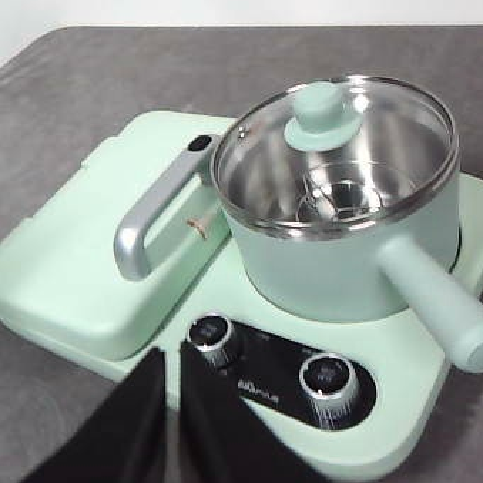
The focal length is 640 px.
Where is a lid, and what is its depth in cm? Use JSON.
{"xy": [336, 157], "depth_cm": 42.7}
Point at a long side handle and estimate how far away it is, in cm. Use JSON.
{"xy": [131, 258], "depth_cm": 45.7}
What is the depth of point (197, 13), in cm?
95.8
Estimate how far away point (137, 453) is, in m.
0.08
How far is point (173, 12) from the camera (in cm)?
98.3
